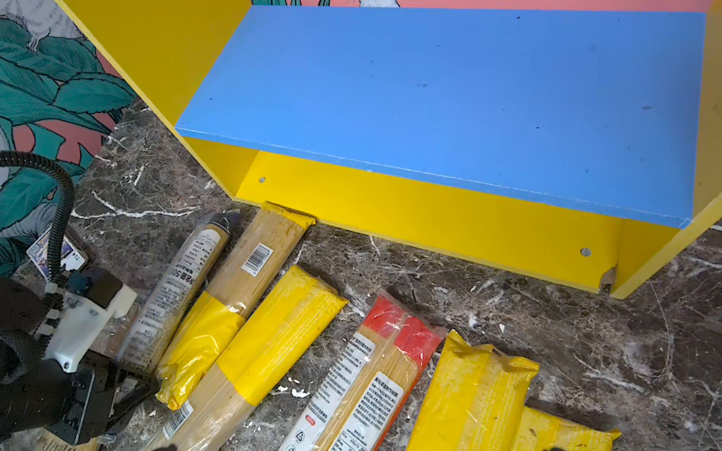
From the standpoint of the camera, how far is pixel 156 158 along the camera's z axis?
628 millimetres

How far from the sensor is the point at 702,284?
36.0 centimetres

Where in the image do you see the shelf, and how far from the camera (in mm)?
(457, 98), 351 mm

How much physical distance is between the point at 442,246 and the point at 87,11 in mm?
403

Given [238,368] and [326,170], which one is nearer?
[238,368]

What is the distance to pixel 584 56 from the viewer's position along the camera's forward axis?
341mm

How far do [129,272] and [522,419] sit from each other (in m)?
0.543

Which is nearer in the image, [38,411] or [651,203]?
[651,203]

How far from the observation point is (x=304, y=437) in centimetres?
34.0

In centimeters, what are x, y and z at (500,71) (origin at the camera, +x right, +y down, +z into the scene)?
(13.1, -13.3, 35.4)

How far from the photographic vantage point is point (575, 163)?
0.292m

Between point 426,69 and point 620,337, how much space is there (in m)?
0.315

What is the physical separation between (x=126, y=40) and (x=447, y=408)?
453 millimetres

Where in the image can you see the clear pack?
[175,292]

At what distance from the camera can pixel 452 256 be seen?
0.428 metres

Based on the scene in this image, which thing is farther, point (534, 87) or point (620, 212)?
point (534, 87)

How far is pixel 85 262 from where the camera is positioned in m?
0.533

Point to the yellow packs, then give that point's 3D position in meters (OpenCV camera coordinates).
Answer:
[457, 430], at (0.088, 0.176, 0.314)

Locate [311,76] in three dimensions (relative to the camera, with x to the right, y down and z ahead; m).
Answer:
(-0.055, -0.152, 0.412)

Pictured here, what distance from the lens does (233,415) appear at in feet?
1.187
